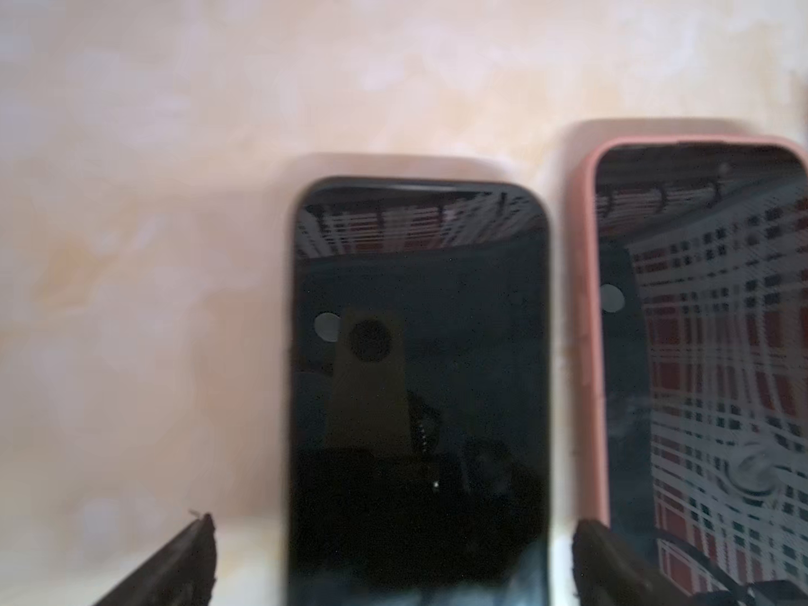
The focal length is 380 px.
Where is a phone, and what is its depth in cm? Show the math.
Location: (417, 565)
Opposite edges: (290, 421), (548, 423)
Size in pixels = √((548 − 290)² + (423 − 421)²) = 258 px
Actual size ≈ 7.5 cm
Depth = focal length × actual size ÷ size in pixels = 380 × 7.5 ÷ 258 = 11.0 cm
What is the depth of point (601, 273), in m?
0.11
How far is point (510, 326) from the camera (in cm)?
11.0
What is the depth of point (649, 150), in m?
0.11
